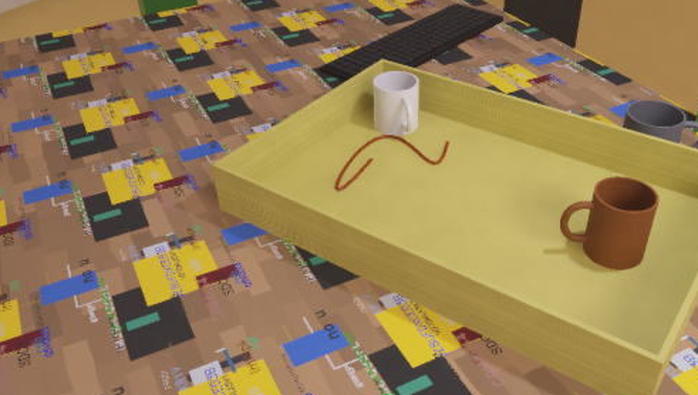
The photo places the spot at x=631, y=390 at a depth of 66.6 centimeters.
From where the picture was taken, the keyboard at x=415, y=41 is about 137.7 centimeters away.
The camera sees the spot at x=636, y=196 at a depth of 84.3 centimeters.
The spot at x=611, y=152 has a depth from the camera of 98.9 centimeters.
From where the picture was taken, the spot at x=312, y=189 is about 99.9 centimeters away.
